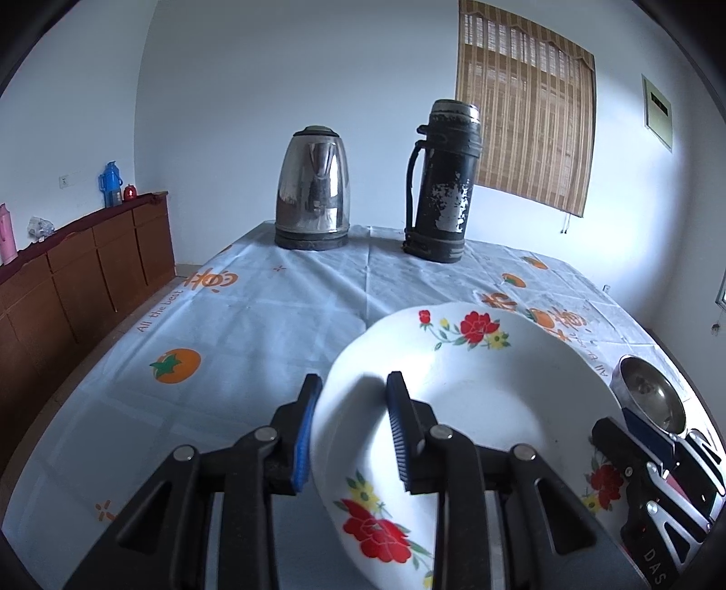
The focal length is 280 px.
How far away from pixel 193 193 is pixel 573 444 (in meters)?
2.36

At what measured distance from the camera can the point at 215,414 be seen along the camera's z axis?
19.3cm

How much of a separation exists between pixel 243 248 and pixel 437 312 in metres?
0.46

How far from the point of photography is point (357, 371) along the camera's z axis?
12.0 cm

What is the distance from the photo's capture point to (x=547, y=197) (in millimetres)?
1517

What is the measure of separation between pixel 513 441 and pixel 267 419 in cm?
17.4

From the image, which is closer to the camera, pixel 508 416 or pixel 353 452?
pixel 353 452

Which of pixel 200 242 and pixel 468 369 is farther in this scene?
pixel 200 242

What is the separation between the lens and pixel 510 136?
1.37 meters

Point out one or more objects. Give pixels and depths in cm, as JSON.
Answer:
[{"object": "floral plate", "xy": [477, 400], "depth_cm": 14.3}]

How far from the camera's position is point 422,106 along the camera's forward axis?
52.80 inches

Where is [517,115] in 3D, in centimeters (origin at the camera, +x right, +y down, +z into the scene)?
(109.8, -130.9, 127.9)

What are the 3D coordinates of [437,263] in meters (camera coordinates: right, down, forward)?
(0.162, -0.091, 0.522)

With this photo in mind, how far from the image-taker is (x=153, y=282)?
5.971ft

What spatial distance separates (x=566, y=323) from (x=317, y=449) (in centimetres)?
45.8

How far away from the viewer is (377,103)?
53.67 inches

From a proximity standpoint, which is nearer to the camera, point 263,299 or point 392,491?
point 392,491

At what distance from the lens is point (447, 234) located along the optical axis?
50.3cm
